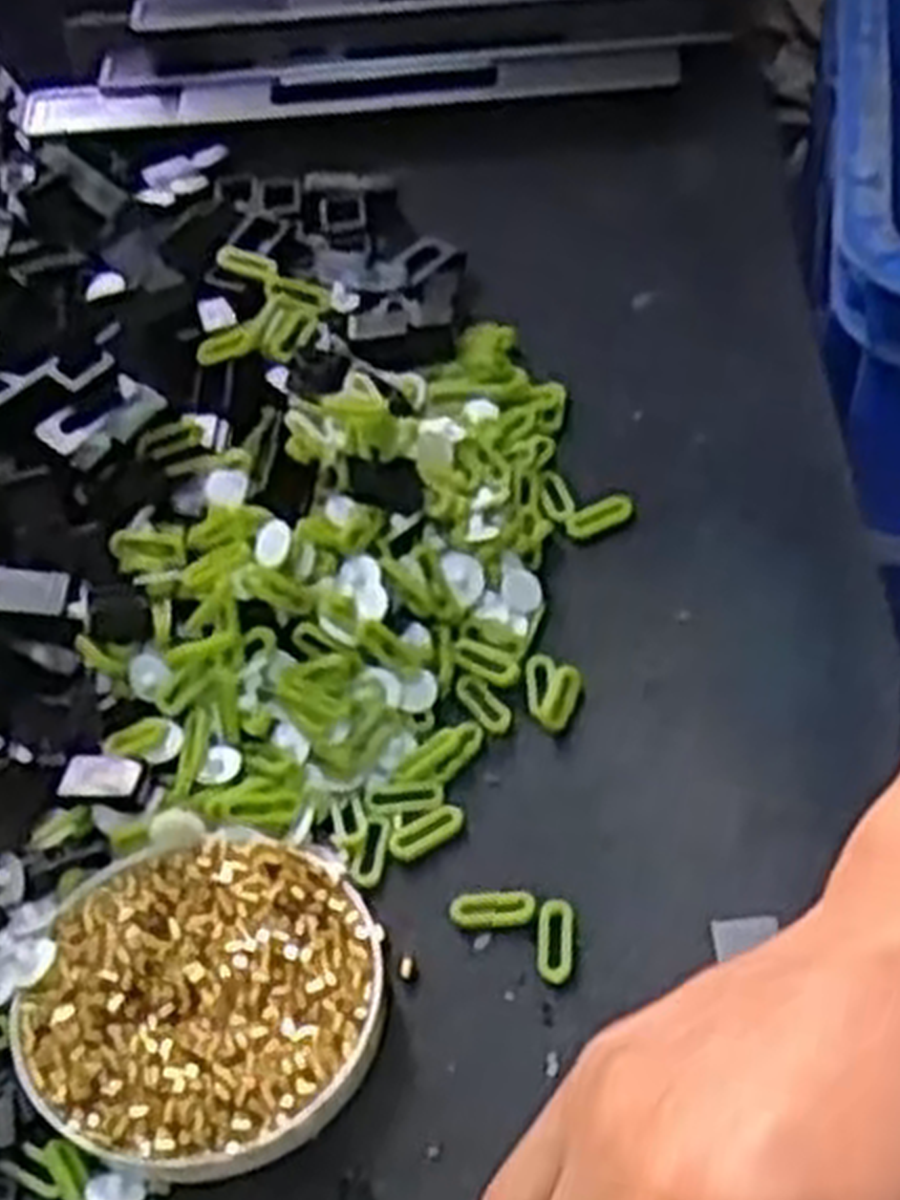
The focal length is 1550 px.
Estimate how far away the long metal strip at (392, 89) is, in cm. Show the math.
Opposite edges: (21, 118), (682, 61)
Physical size ≈ 22.7 cm
Apparent size = √((682 - 21)² + (118 - 61)²) = 663 px
Distance from the camera = focal length · physical size / apparent size = 1550 · 22.7 / 663 = 53.1 cm
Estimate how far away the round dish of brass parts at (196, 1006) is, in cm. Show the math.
Opposite edges: (9, 1014), (384, 1011)
Physical size ≈ 8.0 cm
Apparent size = √((384 - 9)² + (1014 - 1011)²) = 375 px
Distance from the camera = focal length · physical size / apparent size = 1550 · 8.0 / 375 = 33.1 cm
